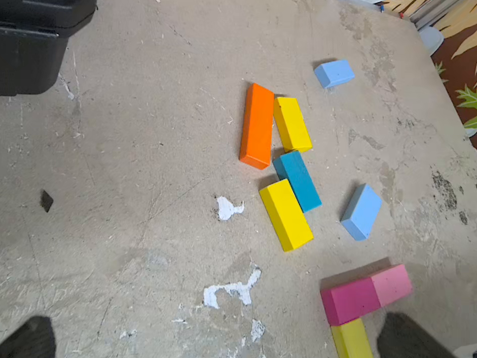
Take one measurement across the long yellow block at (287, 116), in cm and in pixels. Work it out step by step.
True size ≈ 6.1 cm
Edges: (281, 97), (299, 150)
Size in pixels = sqrt((299 - 281)^2 + (150 - 97)^2) = 56 px
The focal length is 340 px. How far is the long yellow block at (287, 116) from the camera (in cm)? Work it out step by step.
Distance from the camera = focal length * true size / size in pixels = 340 * 6.1 / 56 = 37.0 cm
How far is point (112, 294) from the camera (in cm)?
24.3
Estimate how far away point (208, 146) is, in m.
0.33
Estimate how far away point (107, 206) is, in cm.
26.5
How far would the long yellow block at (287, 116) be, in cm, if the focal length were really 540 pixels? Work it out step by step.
Distance from the camera = focal length * true size / size in pixels = 540 * 6.1 / 56 = 58.8 cm
